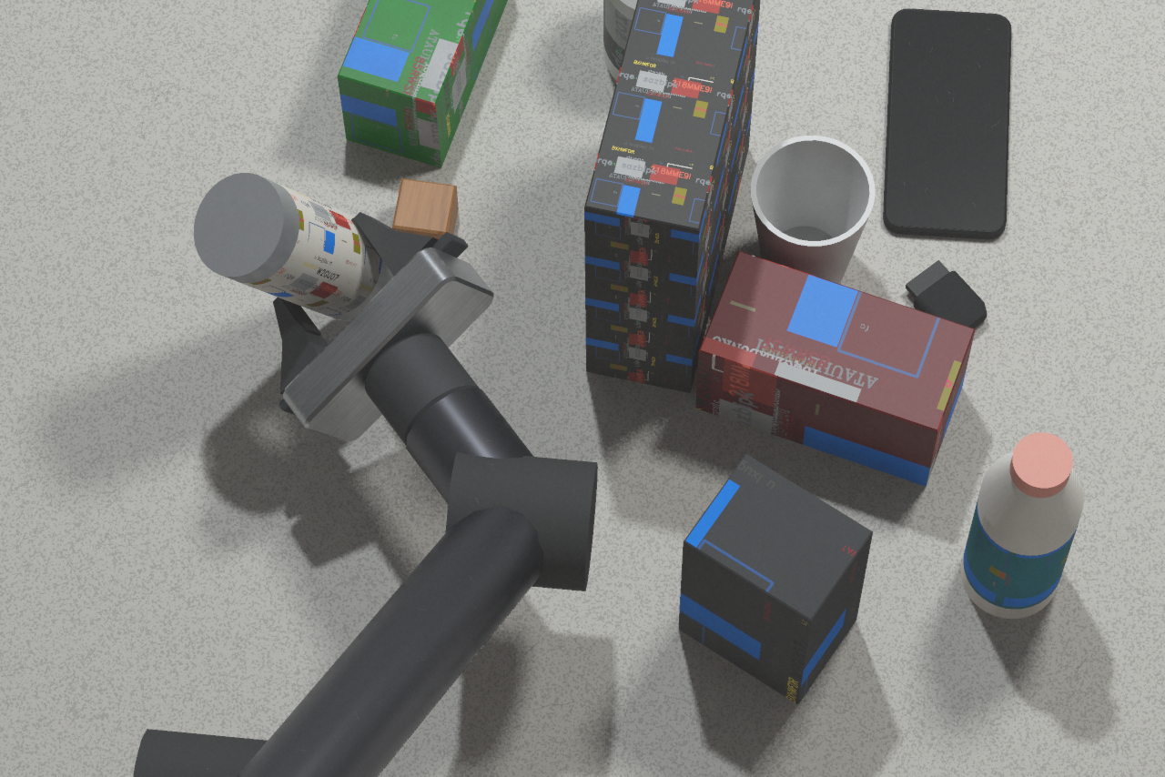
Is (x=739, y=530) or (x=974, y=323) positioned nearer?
(x=739, y=530)

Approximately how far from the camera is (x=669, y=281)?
1.837m

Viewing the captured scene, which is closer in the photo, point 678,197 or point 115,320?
point 678,197

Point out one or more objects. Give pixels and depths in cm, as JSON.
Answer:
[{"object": "box", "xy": [667, 186], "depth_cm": 178.5}, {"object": "plug", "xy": [947, 296], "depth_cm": 196.8}]

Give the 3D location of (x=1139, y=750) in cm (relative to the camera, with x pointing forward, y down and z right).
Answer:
(187.6, 18.9, 29.1)

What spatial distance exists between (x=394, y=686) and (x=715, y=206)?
33.5 centimetres

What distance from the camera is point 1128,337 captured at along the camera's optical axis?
6.470ft

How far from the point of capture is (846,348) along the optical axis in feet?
6.188

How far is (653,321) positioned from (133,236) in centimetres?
31.5

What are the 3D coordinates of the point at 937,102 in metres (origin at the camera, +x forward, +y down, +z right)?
(2.022, -0.162, 0.200)

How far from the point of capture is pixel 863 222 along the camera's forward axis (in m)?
1.904

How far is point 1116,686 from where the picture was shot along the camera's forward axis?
189.0 centimetres

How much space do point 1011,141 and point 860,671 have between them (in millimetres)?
330

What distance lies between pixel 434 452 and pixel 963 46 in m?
0.433

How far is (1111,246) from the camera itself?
6.544 feet

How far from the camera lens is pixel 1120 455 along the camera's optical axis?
1.943m

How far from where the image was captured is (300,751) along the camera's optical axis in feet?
5.335
